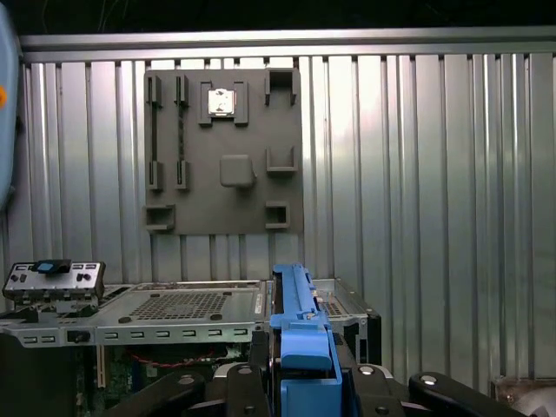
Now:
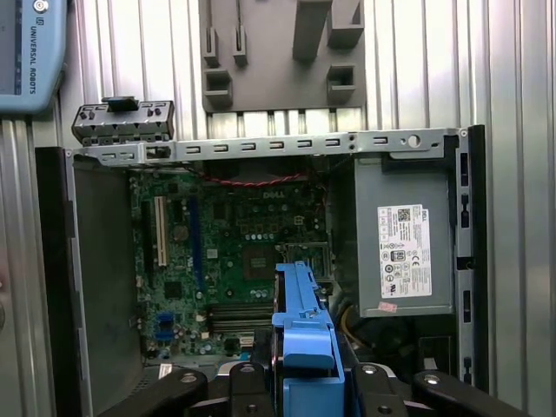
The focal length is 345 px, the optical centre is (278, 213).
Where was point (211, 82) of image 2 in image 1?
[152, 214]
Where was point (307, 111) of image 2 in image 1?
[247, 236]
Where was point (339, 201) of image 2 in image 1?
hidden
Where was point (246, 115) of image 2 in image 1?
[188, 239]
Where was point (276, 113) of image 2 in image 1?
[217, 237]
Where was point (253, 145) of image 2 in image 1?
[167, 333]
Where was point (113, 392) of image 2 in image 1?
out of view
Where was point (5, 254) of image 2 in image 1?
out of view
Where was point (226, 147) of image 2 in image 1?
[142, 334]
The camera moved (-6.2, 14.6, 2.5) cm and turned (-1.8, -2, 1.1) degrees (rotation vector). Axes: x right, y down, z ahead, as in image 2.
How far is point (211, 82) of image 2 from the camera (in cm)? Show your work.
Same point in image 1: (152, 214)
Lens distortion: small
Corrected for the turn = (152, 214) rotated by (1.8, 2, -1.1) degrees = (165, 205)
Parallax in y = 205 − 82 = 123 px
Pixels from centre = 205 − 213 = -8 px
Depth = (focal length × move down − pixels from centre × move ahead) / parallax = (345 × 14.6 − (-8) × 2.5) / 123 = (5037 − (-20)) / 123 = 5057 / 123 = 41.1 cm
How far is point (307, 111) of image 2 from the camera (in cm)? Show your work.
Same point in image 1: (247, 236)
Lens distortion: small
Corrected for the turn = (247, 236) rotated by (1.8, 2, -1.1) degrees = (259, 226)
Parallax in y = 226 − 111 = 115 px
Pixels from centre = 226 − 213 = 13 px
Depth = (focal length × move down − pixels from centre × move ahead) / parallax = (345 × 14.6 − 13 × 2.5) / 115 = (5037 − 32.5) / 115 = 5004.5 / 115 = 43.5 cm
